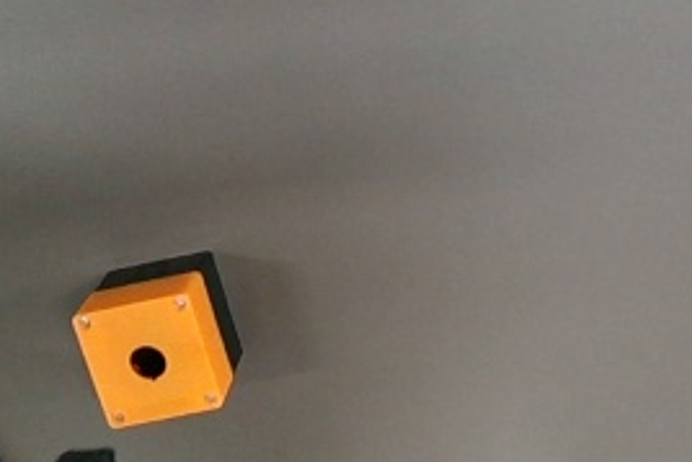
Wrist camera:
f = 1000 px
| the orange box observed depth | 0.596 meters |
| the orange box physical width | 0.088 meters |
